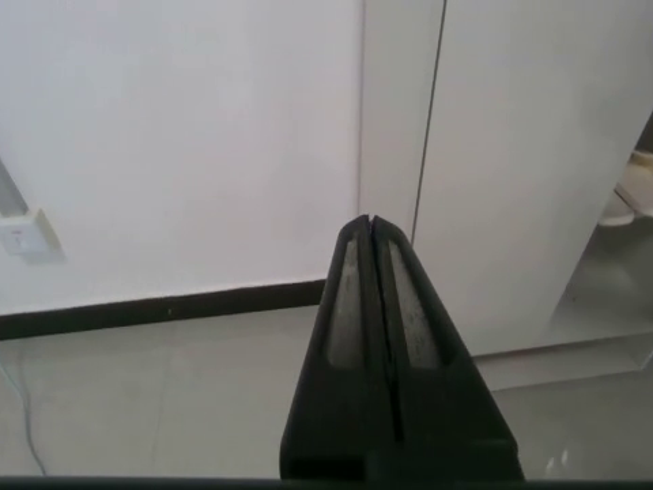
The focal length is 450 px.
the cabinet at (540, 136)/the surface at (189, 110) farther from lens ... The surface at (189, 110).
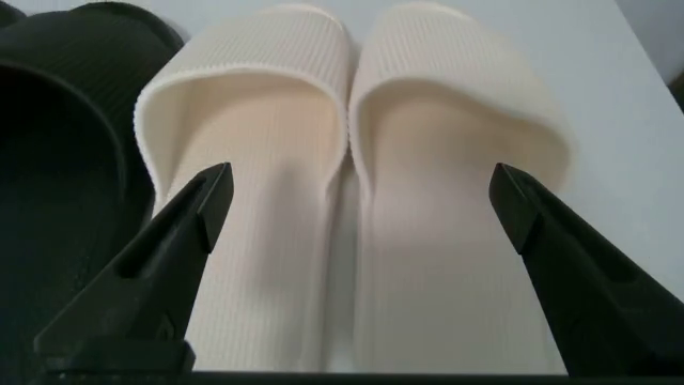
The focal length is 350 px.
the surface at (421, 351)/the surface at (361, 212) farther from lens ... The surface at (361, 212).
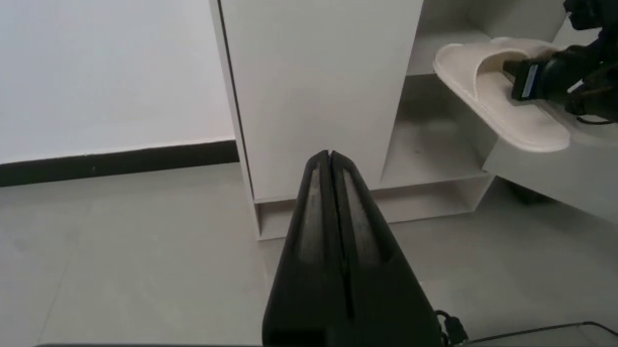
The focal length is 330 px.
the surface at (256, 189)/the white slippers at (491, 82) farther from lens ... The surface at (256, 189).
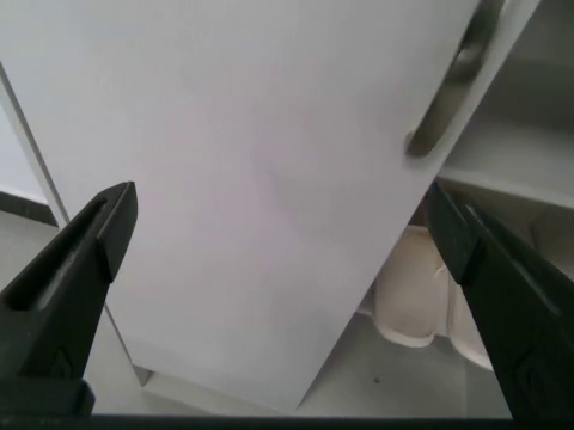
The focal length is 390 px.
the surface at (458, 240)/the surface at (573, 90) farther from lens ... The surface at (573, 90).
